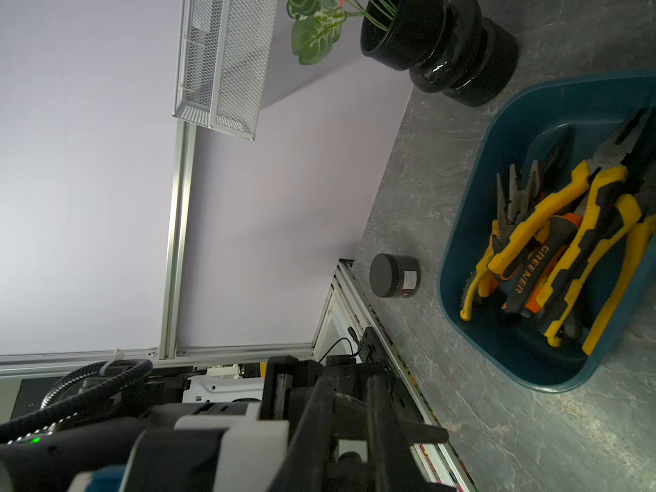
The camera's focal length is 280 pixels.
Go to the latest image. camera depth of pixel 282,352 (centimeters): 80.9
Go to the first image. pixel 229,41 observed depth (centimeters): 35.0
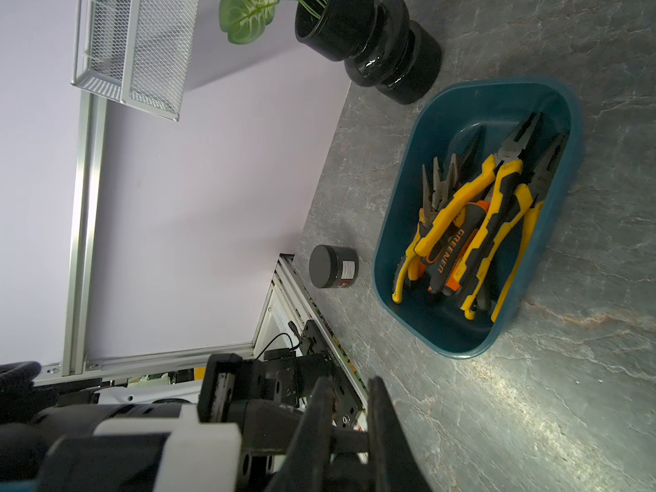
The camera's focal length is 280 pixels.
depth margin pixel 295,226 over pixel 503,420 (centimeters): 44.5
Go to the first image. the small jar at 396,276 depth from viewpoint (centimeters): 43.1
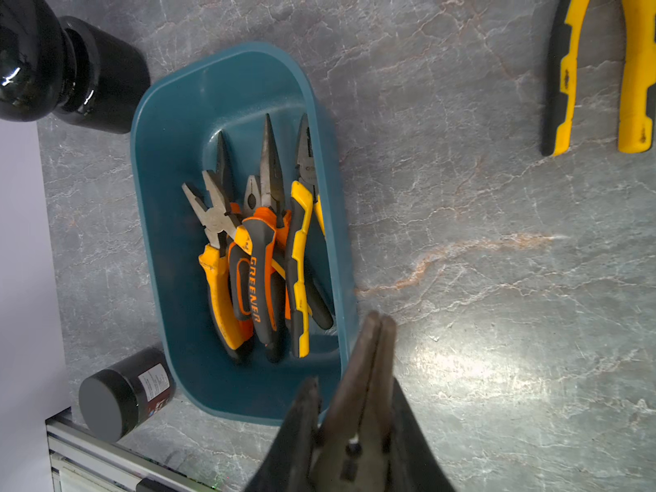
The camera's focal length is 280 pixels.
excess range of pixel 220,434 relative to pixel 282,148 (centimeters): 8.2
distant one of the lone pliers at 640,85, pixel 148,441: pixel 148,441
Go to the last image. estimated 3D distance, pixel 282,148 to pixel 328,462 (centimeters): 22.1
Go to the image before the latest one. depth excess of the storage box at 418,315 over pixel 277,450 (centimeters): 16.7
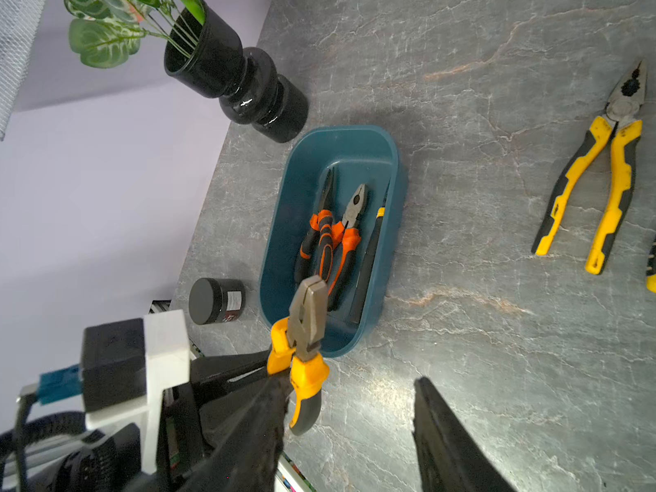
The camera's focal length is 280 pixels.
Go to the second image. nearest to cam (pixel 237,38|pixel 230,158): pixel 237,38
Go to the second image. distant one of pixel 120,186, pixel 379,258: pixel 120,186
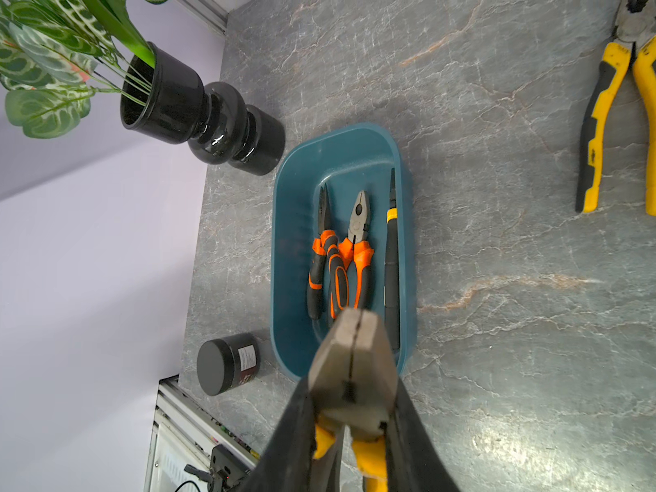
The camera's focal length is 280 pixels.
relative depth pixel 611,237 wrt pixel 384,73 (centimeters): -13.5
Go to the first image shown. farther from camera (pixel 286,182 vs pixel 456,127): pixel 286,182
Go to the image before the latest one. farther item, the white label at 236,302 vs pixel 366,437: white label at 236,302
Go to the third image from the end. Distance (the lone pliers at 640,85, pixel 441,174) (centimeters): 11.3
